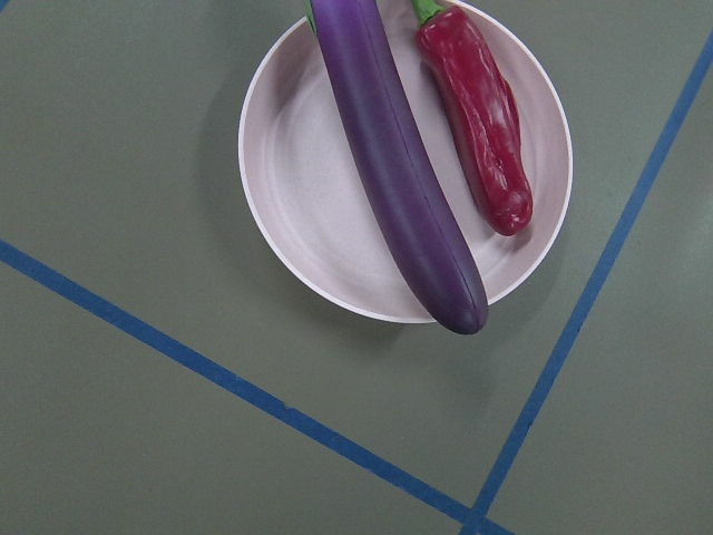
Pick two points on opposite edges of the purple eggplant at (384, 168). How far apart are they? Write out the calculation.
Real size: about 3.7 cm
Edge pixels: (361, 178), (426, 153)
Size in pixels = sqrt((426 - 361)^2 + (178 - 153)^2) = 70 px
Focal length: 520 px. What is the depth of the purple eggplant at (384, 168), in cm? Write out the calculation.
Depth = focal length * real size / size in pixels = 520 * 3.7 / 70 = 27.5 cm
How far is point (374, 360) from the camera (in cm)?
31.4
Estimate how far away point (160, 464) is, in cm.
29.3
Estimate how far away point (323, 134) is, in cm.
31.6
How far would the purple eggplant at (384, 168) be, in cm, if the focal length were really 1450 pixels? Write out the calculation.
Depth = focal length * real size / size in pixels = 1450 * 3.7 / 70 = 76.6 cm
